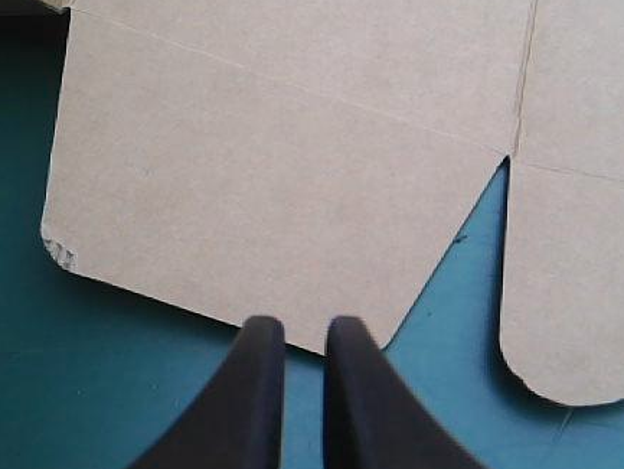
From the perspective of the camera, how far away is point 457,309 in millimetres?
254

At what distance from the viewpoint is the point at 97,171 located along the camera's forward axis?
264mm

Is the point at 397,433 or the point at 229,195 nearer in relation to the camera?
the point at 397,433

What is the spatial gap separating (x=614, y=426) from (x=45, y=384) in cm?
18.6

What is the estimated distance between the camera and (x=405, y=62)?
299mm

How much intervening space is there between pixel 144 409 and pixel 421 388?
0.299ft

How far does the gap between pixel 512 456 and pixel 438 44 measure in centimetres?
16.9

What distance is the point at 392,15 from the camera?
0.310 metres

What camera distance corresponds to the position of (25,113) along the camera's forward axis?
0.287 metres

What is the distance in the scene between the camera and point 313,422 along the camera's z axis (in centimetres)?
23.4

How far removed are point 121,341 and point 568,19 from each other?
0.765ft

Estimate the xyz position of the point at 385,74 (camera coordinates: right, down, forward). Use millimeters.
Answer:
(31, -67, 295)

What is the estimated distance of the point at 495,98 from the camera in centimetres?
29.3

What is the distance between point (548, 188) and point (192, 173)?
137mm

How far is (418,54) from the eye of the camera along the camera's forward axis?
11.86 inches

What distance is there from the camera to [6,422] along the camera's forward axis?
235 mm

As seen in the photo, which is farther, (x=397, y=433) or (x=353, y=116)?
(x=353, y=116)

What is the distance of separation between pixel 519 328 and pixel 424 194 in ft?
0.196

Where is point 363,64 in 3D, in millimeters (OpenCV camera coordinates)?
(22, -72, 297)

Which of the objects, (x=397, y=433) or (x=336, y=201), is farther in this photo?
(x=336, y=201)

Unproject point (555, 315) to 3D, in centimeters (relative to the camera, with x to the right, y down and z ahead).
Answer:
(8.3, 2.7, 24.9)
